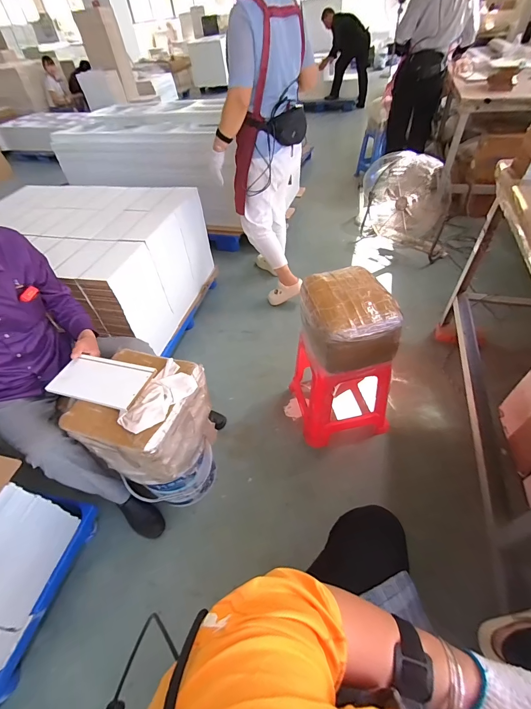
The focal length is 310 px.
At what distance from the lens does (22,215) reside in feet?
5.584

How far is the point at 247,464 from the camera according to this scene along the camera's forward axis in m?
1.318

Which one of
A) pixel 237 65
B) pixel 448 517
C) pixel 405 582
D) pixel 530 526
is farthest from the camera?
pixel 237 65

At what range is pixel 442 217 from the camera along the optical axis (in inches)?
90.90

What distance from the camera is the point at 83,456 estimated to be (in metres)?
0.961

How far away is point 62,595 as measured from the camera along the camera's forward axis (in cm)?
109.1

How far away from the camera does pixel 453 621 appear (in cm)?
98.2

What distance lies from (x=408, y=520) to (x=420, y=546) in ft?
0.307

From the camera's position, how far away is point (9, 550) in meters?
0.826

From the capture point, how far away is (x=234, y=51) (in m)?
1.344

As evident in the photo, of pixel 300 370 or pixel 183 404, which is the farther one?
pixel 300 370

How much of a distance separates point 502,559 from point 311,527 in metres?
0.604

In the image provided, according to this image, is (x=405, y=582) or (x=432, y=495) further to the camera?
(x=432, y=495)

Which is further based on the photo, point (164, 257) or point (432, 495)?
point (164, 257)

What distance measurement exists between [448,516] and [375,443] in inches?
14.50

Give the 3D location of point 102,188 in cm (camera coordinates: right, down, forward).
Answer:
(-101.9, -102.2, 199.5)

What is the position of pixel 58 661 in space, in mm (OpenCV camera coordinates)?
(-679, 1008, 980)

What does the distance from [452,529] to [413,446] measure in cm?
32.0

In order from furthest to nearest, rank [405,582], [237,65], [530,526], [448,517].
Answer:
[237,65]
[448,517]
[530,526]
[405,582]

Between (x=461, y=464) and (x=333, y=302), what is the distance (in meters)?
0.850

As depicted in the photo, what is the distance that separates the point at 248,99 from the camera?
144.2 cm

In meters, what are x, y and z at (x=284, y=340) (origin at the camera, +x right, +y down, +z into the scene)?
(0.104, -0.070, 1.761)

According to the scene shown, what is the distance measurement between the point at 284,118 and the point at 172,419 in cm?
164.4
